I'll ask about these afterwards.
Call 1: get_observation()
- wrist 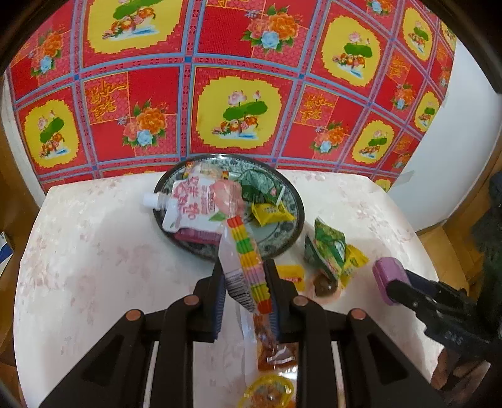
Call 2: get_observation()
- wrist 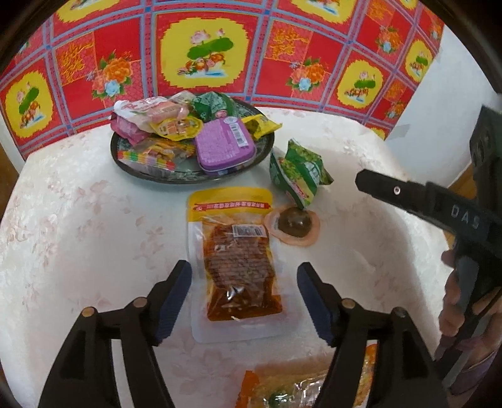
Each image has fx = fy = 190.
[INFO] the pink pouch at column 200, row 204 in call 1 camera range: 176 mm
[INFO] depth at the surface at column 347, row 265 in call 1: 179 mm
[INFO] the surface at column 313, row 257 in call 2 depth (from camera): 142 mm
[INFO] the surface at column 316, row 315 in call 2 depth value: 77 mm
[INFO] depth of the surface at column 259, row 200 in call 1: 221 mm
